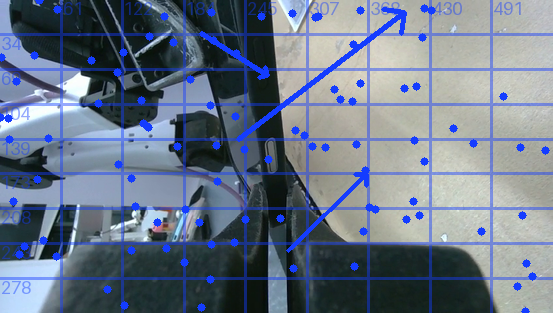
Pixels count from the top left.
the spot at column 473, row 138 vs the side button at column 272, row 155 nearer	the side button at column 272, row 155
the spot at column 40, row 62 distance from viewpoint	55.5 cm
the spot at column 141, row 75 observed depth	18.8 cm
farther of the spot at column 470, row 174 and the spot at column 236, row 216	the spot at column 236, row 216
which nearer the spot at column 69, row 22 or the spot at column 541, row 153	the spot at column 541, row 153
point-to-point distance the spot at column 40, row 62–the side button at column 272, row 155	67.8 cm
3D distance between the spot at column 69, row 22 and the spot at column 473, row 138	32.6 cm
